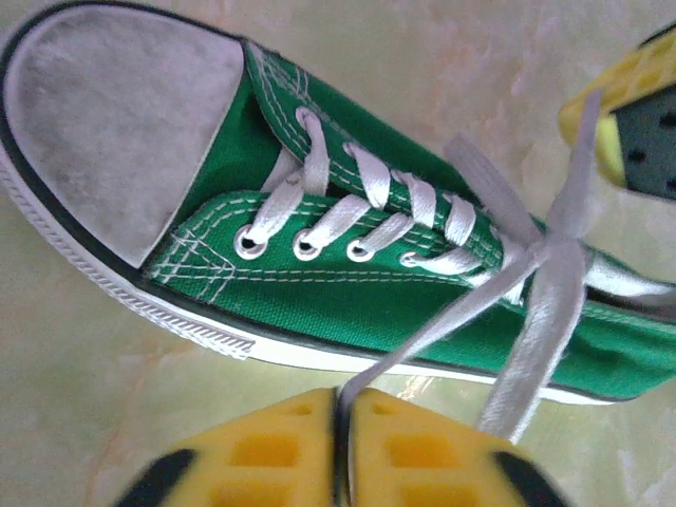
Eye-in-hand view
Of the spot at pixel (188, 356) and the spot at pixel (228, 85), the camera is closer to the spot at pixel (228, 85).
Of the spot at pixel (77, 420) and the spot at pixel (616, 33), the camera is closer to the spot at pixel (77, 420).
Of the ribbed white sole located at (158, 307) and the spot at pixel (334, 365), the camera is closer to the ribbed white sole located at (158, 307).
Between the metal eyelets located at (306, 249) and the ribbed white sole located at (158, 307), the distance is 1.6in.
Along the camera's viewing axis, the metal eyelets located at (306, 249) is 4.4in out.
